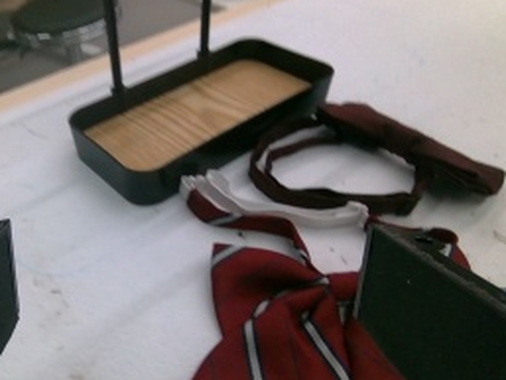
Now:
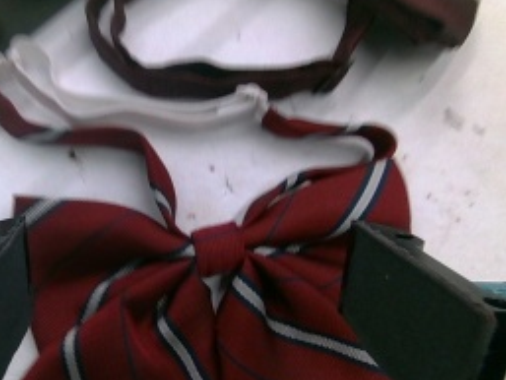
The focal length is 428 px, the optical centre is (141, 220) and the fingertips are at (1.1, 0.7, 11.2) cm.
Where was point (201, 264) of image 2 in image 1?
[333, 290]
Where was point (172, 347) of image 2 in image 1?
[314, 341]
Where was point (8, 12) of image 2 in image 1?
[201, 160]
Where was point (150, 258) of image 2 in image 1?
[299, 286]
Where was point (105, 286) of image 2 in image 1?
[269, 299]
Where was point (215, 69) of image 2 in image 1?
[333, 193]
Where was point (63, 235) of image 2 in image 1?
[244, 265]
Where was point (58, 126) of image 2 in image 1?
[236, 214]
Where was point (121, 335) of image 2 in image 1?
[283, 323]
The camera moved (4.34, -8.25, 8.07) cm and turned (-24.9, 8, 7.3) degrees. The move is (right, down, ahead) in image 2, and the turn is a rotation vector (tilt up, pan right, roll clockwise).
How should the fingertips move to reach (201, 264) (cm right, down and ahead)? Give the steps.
Match in image 1: (333, 290)
Lens distortion: small
Without the rotation = (333, 290) rotated by (24.9, -8, -7.3) degrees = (265, 80)
Shift in y = 80 − 264 = -184 px
Pixels from centre = 80 − 220 = -140 px
Depth = (focal length × move down − pixels from centre × move ahead) ÷ shift = (428 × (-8.25) − (-140) × 8.07) ÷ (-184) = (-3531 − (-1129.8)) ÷ (-184) = -2401.2 ÷ (-184) = 13.0 cm
Right of the camera = (x − centre x) × depth ÷ focal length = (201 − 141) × 13.0 ÷ 428 = 1.8 cm
Down from the camera = (y − centre y) × depth ÷ focal length = (264 − 220) × 13.0 ÷ 428 = 1.3 cm
Offset = (right, down, depth) − fingertips = (1.8, 1.3, 13.0) − (1.1, 0.7, 11.2) = (0.7, 0.6, 1.8) cm
If I closed now, would that point be between the fingertips? maybe
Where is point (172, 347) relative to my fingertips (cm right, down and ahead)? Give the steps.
Match in image 1: (314, 341)
Lens distortion: small
Without the rotation = (314, 341) rotated by (24.9, -8, -7.3) degrees = (247, 132)
Shift in y = 132 − 347 = -215 px
Pixels from centre = 132 − 220 = -88 px
Depth = (focal length × move down − pixels from centre × move ahead) ÷ shift = (428 × (-8.25) − (-88) × 8.07) ÷ (-215) = (-3531 − (-710.16)) ÷ (-215) = -2820.84 ÷ (-215) = 13.1 cm
Right of the camera = (x − centre x) × depth ÷ focal length = (172 − 141) × 13.1 ÷ 428 = 0.9 cm
Down from the camera = (y − centre y) × depth ÷ focal length = (347 − 220) × 13.1 ÷ 428 = 3.9 cm
Offset = (right, down, depth) − fingertips = (0.9, 3.9, 13.1) − (1.1, 0.7, 11.2) = (-0.2, 3.2, 1.9) cm
If I closed now, would that point be between the fingertips? no
